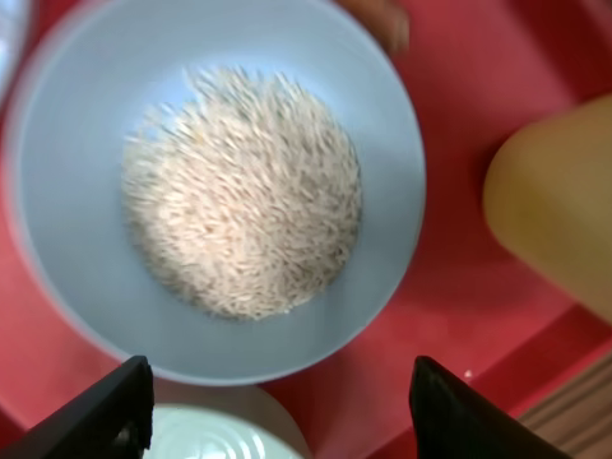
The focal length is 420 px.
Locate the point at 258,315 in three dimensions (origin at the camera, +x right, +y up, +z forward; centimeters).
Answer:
(-1.8, -3.2, 15.3)

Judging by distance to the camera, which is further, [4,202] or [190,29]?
[4,202]

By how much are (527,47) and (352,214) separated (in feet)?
0.296

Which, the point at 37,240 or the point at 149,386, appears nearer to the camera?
the point at 149,386

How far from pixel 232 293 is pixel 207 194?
0.039m

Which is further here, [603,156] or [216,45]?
[216,45]

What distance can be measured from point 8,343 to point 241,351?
0.112m

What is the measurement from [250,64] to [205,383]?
105mm

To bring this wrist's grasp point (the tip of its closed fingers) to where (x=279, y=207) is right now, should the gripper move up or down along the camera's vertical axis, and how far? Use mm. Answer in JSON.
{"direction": "up", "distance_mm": 42}

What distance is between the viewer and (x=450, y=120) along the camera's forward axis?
16.1 centimetres

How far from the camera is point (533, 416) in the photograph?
0.192 meters

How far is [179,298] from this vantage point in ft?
0.520

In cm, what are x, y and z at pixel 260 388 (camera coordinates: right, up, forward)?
(-2.0, -6.9, 17.9)

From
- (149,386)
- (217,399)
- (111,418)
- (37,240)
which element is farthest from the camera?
(217,399)

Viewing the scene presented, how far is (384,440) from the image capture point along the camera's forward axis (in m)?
0.187

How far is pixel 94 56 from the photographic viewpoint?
4.55 inches

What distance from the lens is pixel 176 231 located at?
0.158 meters

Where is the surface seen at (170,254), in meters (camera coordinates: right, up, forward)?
(-0.053, -0.010, 0.158)

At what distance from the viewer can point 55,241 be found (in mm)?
124

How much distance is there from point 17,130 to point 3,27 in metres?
0.057

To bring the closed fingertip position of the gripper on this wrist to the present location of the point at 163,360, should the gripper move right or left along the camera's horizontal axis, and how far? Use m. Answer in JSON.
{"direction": "left", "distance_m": 0.040}

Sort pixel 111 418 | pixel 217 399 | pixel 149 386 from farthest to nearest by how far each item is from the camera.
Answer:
pixel 217 399 > pixel 149 386 > pixel 111 418

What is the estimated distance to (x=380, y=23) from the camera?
141mm

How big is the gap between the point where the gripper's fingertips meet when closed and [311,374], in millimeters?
89

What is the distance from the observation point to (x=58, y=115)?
0.117 metres

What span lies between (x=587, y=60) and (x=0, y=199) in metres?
0.228

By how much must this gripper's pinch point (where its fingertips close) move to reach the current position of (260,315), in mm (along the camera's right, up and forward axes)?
(-11, 2, 58)
